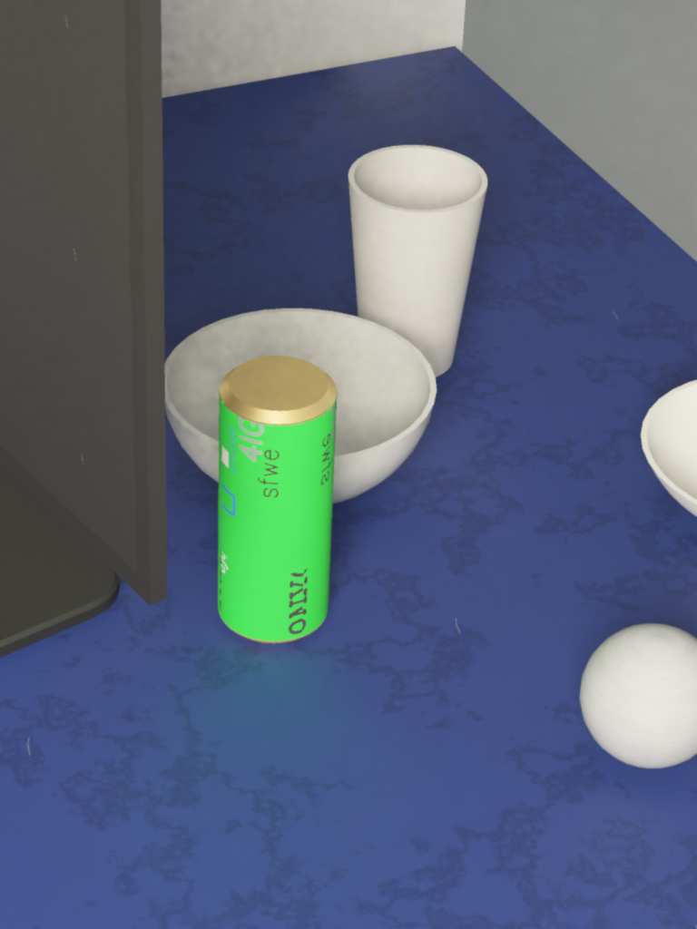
Tell me the distance from the viewpoint to the can near [275, 497]. Use a full sentence.

The can near [275, 497] appears at a camera distance of 105.1 centimetres.

Say how far the point at [147, 753] is from the cup near [416, 244]. Use a full sentence.

Measured point to point, the point at [147, 753] and the cup near [416, 244] are 33.5 centimetres apart.

i need the depth for the ball near [643, 695]
Use a full sentence.

As far as I can tell, the ball near [643, 695] is 100.6 centimetres from the camera.

Need depth of the point at [387, 135] from the camera. Use a full sentence.

From the viewpoint of this photo, the point at [387, 135] is 152.8 centimetres away.

Depth of the point at [4, 268] from the viewer? Use a full sentence.

As far as I can tell, the point at [4, 268] is 91.1 centimetres from the camera.

Work out how far the cup near [416, 244] is from the camera's viewpoint. Use a full sentence.

Measured from the camera, the cup near [416, 244] is 123.1 centimetres away.

What's the camera's distance to the point at [228, 555]? Use a full sentence.

From where the picture was taken, the point at [228, 555] is about 108.4 centimetres away.

